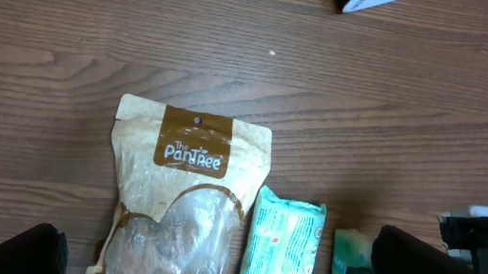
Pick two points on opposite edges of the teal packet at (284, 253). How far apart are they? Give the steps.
Real size: about 7.2 cm
Edges: (247, 244), (314, 261)
Apparent size = sqrt((314 - 247)^2 + (261 - 244)^2) = 69 px
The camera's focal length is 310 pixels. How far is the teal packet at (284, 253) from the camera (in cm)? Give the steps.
Depth = focal length * real size / apparent size = 310 * 7.2 / 69 = 32.3 cm
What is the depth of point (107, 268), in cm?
27.8
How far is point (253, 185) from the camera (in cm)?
30.6
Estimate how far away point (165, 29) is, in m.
0.311
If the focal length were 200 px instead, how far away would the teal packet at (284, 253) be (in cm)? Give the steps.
Depth = focal length * real size / apparent size = 200 * 7.2 / 69 = 20.9 cm
